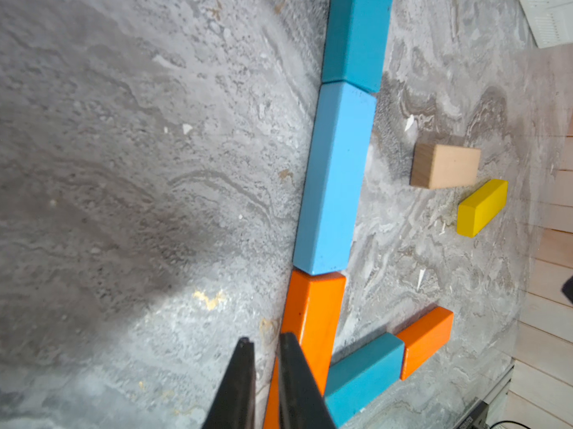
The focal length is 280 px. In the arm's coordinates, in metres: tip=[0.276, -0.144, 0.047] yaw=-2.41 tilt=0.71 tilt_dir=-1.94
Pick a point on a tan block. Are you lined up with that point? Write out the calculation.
Tan block: pixel (444, 165)
Going straight down, the gripper lands at: (220, 300)
Gap right in the picture ≈ 0.173 m
Gap up in the picture ≈ 0.046 m
Picture right, in the arm's axes = (cos(yaw), sin(yaw)) = (cos(-2.41), sin(-2.41)) = (-0.744, -0.668)
Picture up, in the arm's axes = (-sin(yaw), cos(yaw)) = (0.668, -0.744)
Move = gap right × picture right + gap up × picture up = 0.173 × (-0.744, -0.668) + 0.046 × (0.668, -0.744) = (-0.098, -0.150) m
Target = tip + move = (0.276, -0.144) + (-0.098, -0.150) = (0.178, -0.294) m
Distance to move = √((-0.098)² + (-0.150)²) = 0.179 m
Lined up (within 0.02 m)? 0.179 ≥ 0.02, so no
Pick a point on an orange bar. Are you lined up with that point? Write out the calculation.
Orange bar: pixel (314, 300)
Going straight down, the gripper lands at: (220, 300)
Gap right in the picture ≈ 0.043 m
Gap up in the picture ≈ -0.009 m
Picture right, in the arm's axes = (cos(yaw), sin(yaw)) = (cos(-2.41), sin(-2.41)) = (-0.744, -0.668)
Picture up, in the arm's axes = (-sin(yaw), cos(yaw)) = (0.668, -0.744)
Move = gap right × picture right + gap up × picture up = 0.043 × (-0.744, -0.668) + (-0.009) × (0.668, -0.744) = (-0.038, -0.022) m
Target = tip + move = (0.276, -0.144) + (-0.038, -0.022) = (0.238, -0.166) m
Distance to move = √((-0.038)² + (-0.022)²) = 0.044 m
Lined up (within 0.02 m)? 0.044 ≥ 0.02, so no
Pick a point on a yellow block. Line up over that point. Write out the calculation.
Yellow block: pixel (483, 205)
Going straight down, the gripper lands at: (220, 300)
Gap right in the picture ≈ 0.270 m
Gap up in the picture ≈ 0.005 m
Picture right, in the arm's axes = (cos(yaw), sin(yaw)) = (cos(-2.41), sin(-2.41)) = (-0.744, -0.668)
Picture up, in the arm's axes = (-sin(yaw), cos(yaw)) = (0.668, -0.744)
Move = gap right × picture right + gap up × picture up = 0.270 × (-0.744, -0.668) + 0.005 × (0.668, -0.744) = (-0.198, -0.184) m
Target = tip + move = (0.276, -0.144) + (-0.198, -0.184) = (0.078, -0.328) m
Distance to move = √((-0.198)² + (-0.184)²) = 0.270 m
Already lined up (within 0.02 m)? 0.270 ≥ 0.02, so no
